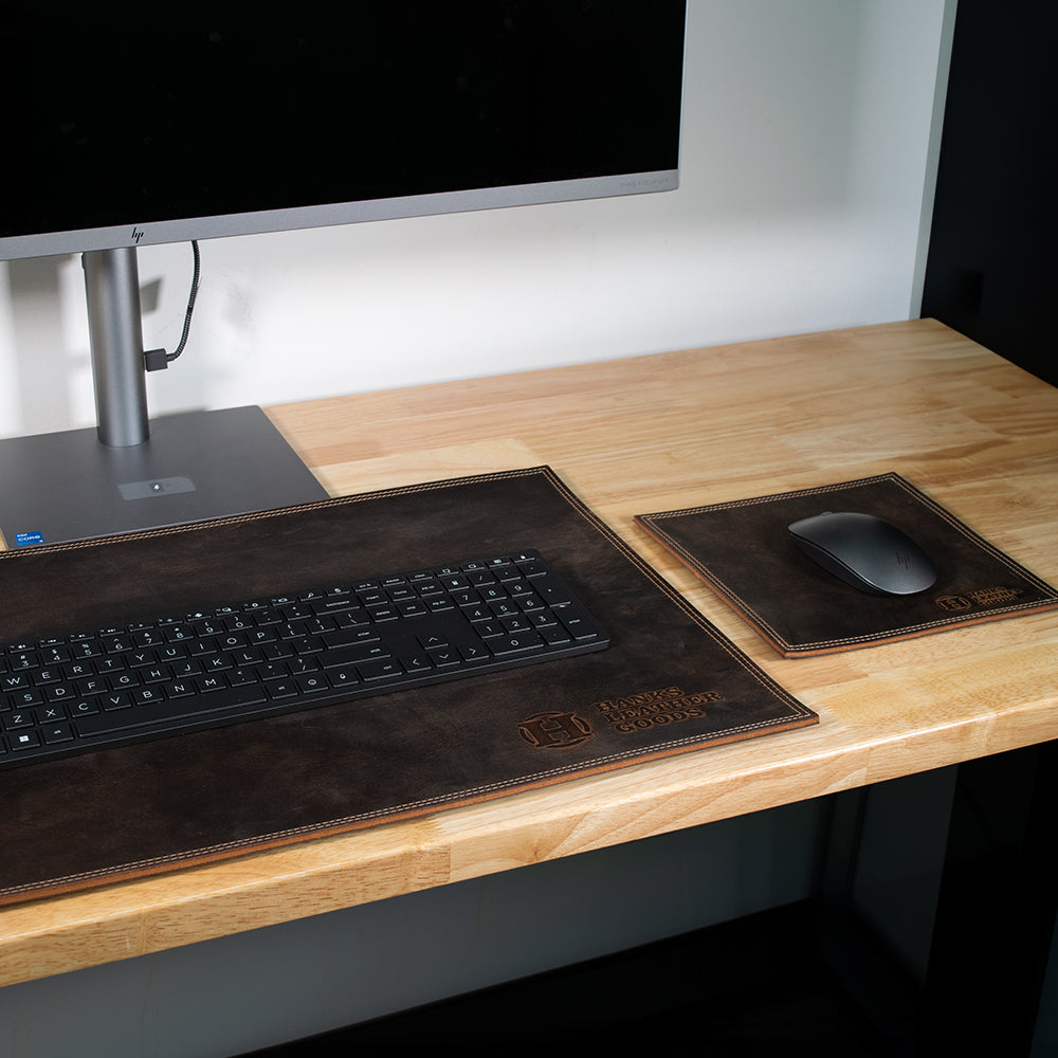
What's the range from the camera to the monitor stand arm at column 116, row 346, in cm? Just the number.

150

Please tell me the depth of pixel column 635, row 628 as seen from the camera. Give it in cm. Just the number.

134

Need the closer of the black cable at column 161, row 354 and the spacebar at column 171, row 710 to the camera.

spacebar

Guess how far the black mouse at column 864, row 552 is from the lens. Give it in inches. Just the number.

54

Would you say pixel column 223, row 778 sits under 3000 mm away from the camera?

Yes.

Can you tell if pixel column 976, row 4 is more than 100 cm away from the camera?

Yes.

